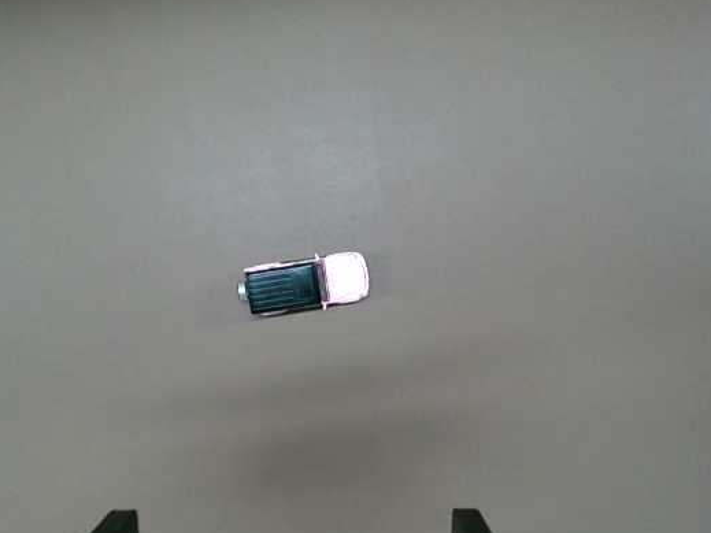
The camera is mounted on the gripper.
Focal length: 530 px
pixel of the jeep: <303, 285>
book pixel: No book in view
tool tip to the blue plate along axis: Blue plate not found
